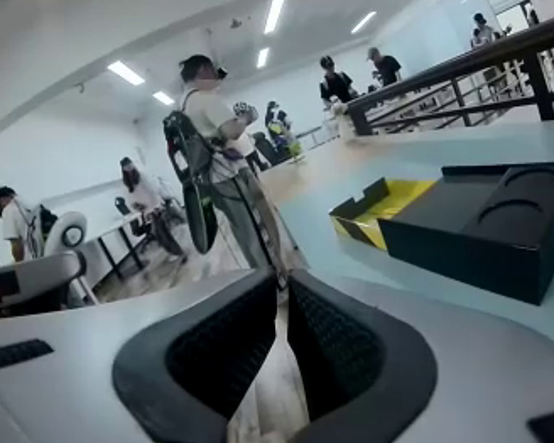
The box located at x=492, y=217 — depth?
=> approximately 0.26 meters
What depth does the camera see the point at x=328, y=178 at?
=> approximately 1.06 meters
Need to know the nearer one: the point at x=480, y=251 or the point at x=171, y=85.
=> the point at x=480, y=251
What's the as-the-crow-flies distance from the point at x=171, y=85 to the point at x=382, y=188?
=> approximately 5.31 meters
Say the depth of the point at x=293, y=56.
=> approximately 4.27 meters
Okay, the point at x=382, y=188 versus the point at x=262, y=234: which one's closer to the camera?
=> the point at x=382, y=188
